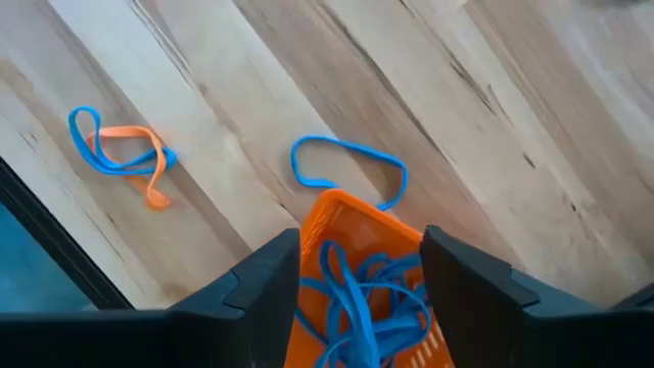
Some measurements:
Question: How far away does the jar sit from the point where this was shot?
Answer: I can't answer that: there isn't a jar in the photo.

